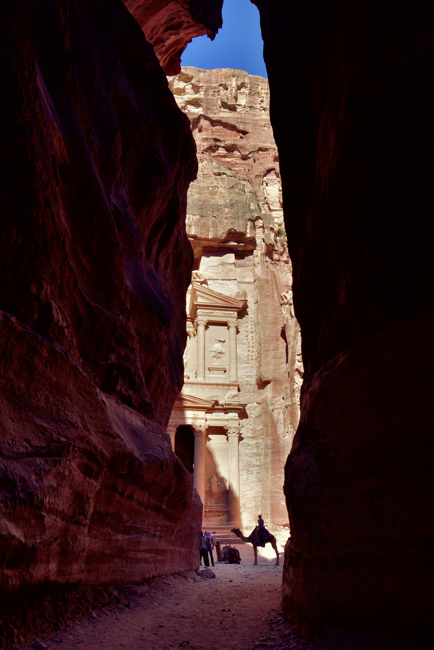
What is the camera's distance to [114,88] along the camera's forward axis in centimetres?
789

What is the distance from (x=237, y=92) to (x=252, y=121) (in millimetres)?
3829

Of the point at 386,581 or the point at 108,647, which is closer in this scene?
the point at 386,581

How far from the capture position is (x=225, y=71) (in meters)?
43.9

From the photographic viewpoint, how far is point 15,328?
12.9 feet

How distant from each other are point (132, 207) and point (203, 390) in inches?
944

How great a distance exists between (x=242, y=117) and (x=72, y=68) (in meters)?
38.9

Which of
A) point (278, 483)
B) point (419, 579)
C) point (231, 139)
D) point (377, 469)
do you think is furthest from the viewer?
point (231, 139)

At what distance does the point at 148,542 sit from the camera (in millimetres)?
7156

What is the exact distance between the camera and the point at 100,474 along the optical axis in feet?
16.5

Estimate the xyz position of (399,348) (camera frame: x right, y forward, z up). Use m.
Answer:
(1.34, 3.70, -0.17)

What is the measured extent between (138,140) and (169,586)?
24.4 ft

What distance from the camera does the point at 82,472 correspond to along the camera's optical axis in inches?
183

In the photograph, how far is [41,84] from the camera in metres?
5.14

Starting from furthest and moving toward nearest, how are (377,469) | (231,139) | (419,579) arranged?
1. (231,139)
2. (377,469)
3. (419,579)

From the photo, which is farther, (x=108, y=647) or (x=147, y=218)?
(x=147, y=218)

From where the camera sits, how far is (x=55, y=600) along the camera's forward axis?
175 inches

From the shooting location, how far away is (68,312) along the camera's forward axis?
5.26m

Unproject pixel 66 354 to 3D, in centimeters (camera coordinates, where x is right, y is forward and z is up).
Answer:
(-140, 468, -27)

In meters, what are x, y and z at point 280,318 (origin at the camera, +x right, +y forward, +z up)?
(4.40, 34.72, 0.48)

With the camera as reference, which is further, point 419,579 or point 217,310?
point 217,310

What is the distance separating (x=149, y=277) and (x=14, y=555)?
5743 millimetres

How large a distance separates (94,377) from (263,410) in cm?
2717
